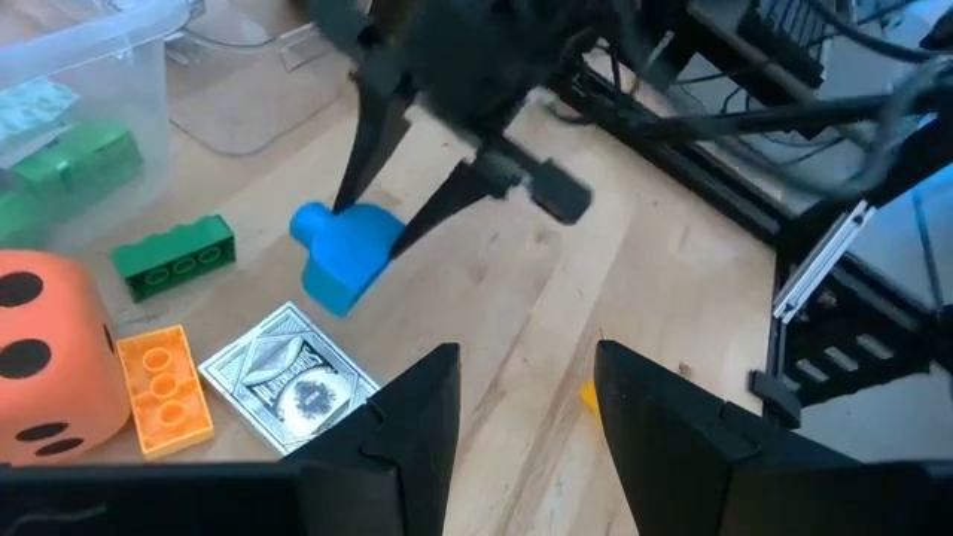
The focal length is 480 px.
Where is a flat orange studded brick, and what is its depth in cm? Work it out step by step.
Pixel: (158, 386)
Edge pixels: (150, 331), (180, 449)
Apparent size = √((180 - 150)² + (449 - 331)²) = 122 px
Physical size ≈ 6.7 cm
Distance from the camera = focal length × physical size / apparent size = 480 × 6.7 / 122 = 26.4 cm
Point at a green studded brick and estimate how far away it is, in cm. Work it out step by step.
Pixel: (177, 252)
Edge pixels: (166, 232), (186, 280)
Apparent size = √((186 - 166)² + (280 - 232)²) = 52 px
Physical size ≈ 3.3 cm
Distance from the camera = focal length × physical size / apparent size = 480 × 3.3 / 52 = 30.5 cm
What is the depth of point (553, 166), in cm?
24.4
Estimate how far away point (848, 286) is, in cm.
58.0
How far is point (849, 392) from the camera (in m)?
0.647
